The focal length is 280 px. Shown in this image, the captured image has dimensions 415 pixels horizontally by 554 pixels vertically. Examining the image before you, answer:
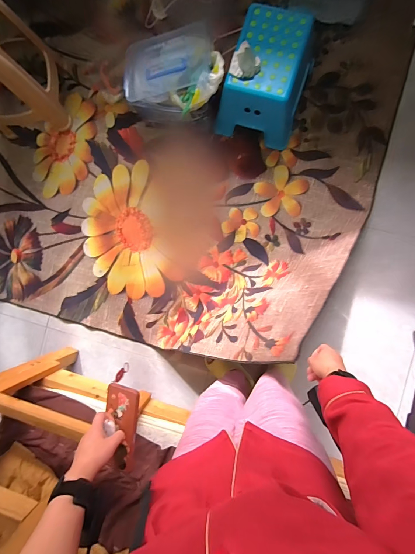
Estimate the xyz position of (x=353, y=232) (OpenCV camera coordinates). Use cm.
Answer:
(54.2, -16.3, 104.1)

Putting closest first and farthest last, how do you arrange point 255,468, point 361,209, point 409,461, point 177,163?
point 409,461
point 255,468
point 361,209
point 177,163

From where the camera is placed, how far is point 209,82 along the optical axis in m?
0.981

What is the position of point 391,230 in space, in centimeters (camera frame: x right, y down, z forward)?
(75.9, -19.0, 115.3)

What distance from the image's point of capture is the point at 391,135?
3.824 feet

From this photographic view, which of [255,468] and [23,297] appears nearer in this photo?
[255,468]

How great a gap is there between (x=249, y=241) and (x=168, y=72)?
27.70 inches

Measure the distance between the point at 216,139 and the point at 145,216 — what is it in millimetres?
455

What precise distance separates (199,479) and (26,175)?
1.449 meters

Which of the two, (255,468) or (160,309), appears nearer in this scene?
(255,468)

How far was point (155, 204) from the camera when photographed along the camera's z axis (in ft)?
4.169

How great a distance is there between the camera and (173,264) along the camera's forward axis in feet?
4.106

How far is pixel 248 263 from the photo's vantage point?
1205mm

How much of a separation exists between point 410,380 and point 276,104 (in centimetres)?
118.8

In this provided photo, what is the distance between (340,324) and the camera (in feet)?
3.976

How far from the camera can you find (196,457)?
45.8cm

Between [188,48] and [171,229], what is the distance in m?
0.666

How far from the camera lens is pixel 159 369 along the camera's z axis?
1.266m

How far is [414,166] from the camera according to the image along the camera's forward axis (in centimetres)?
113.7

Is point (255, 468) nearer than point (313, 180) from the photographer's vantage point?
Yes

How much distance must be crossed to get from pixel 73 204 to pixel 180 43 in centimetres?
77.9

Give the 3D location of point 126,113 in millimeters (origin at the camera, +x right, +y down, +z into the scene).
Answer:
(-366, -740, 1269)

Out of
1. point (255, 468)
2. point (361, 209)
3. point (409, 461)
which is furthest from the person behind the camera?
point (361, 209)
